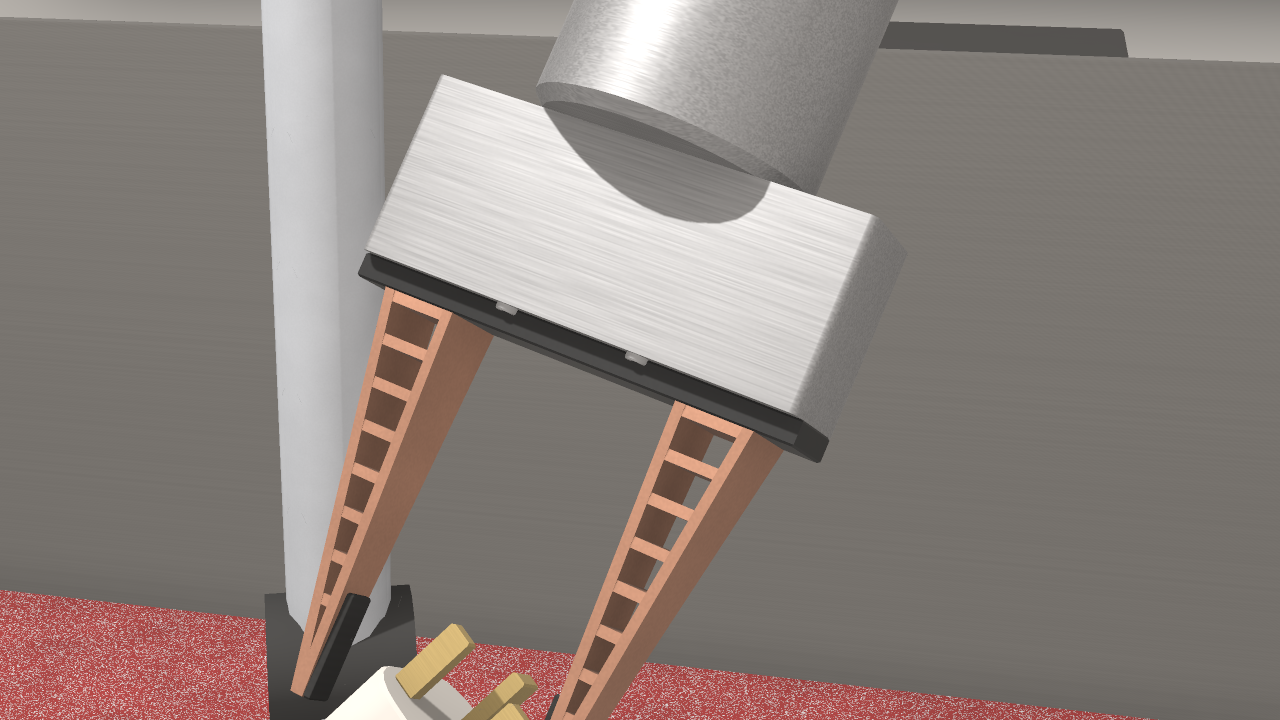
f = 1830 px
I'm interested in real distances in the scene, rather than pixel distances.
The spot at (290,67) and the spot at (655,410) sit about five hundred sixty-five millimetres from each other.
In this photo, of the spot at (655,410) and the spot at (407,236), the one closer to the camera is the spot at (407,236).
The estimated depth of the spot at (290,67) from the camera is seven hundred fifty-three millimetres.
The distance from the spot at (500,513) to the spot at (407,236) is nine hundred eighteen millimetres.
